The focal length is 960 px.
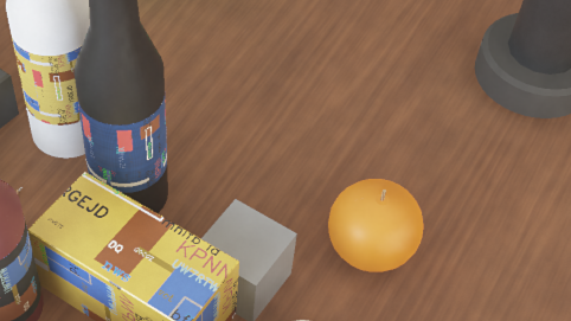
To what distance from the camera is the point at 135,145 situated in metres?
0.655

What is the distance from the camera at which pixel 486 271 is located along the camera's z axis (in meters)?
0.723

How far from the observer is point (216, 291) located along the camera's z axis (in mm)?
615

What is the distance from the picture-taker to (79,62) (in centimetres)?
62.0

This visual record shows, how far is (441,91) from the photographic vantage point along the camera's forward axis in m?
0.836

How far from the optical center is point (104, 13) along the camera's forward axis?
57.9 cm

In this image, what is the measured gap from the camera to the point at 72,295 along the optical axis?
662 millimetres
